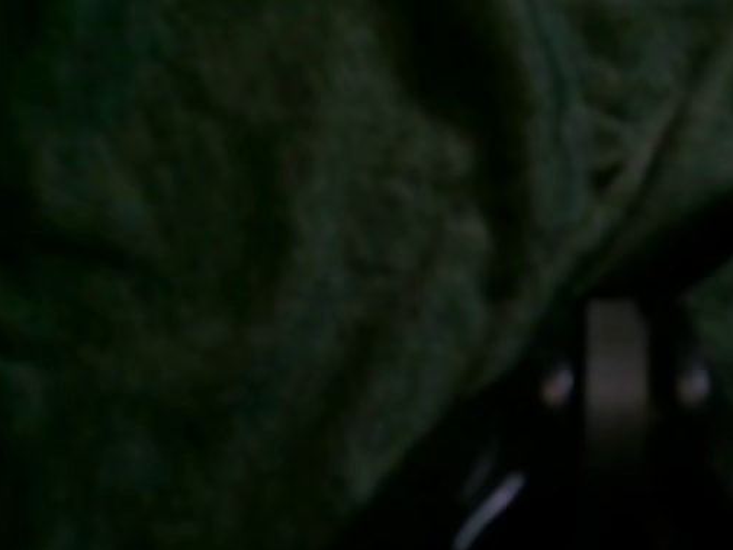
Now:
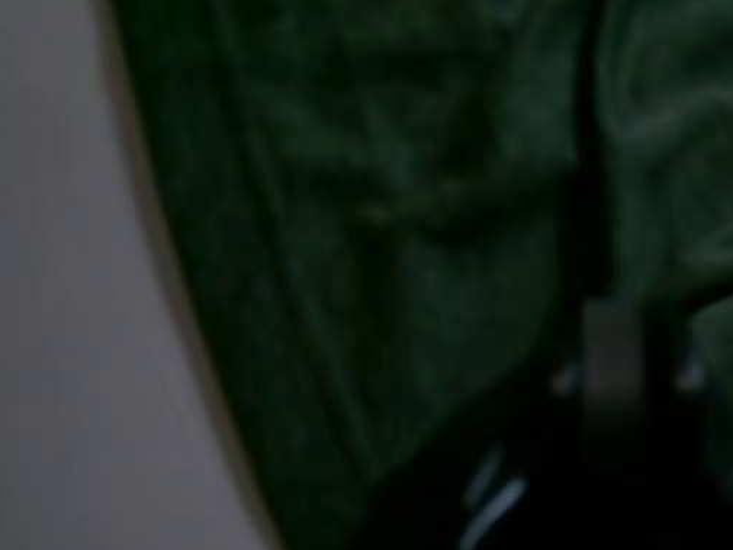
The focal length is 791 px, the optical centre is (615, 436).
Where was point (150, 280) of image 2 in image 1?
out of view
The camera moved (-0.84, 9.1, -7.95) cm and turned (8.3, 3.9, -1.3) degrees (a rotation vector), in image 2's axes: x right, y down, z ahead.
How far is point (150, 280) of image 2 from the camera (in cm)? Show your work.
Match in image 1: out of view, so can't triangulate
Depth ≈ 16.1 cm
